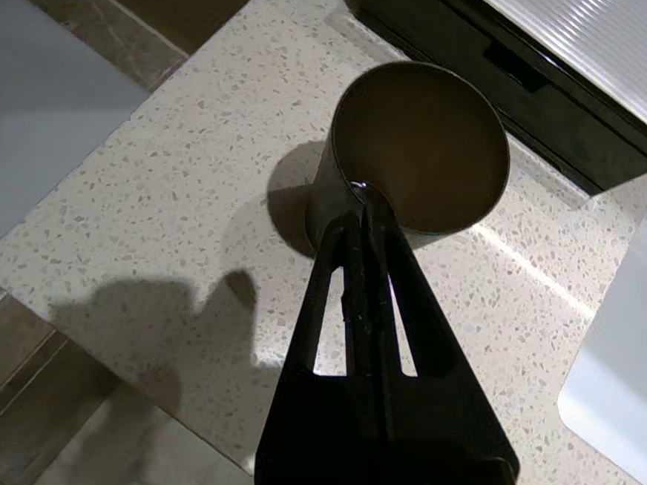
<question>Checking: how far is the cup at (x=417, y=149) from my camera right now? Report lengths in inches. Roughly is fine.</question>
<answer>Around 9 in.</answer>
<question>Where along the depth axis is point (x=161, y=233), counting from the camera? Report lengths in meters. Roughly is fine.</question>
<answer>It's 0.28 m away.</answer>
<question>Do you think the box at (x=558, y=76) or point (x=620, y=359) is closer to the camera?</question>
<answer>The box at (x=558, y=76) sits closer.</answer>
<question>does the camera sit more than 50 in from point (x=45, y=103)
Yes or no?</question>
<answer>no</answer>
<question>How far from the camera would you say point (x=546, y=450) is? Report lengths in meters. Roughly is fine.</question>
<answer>It's 0.29 m away.</answer>
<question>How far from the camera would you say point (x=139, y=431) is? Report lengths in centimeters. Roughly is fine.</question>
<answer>The camera is 103 cm from point (x=139, y=431).</answer>
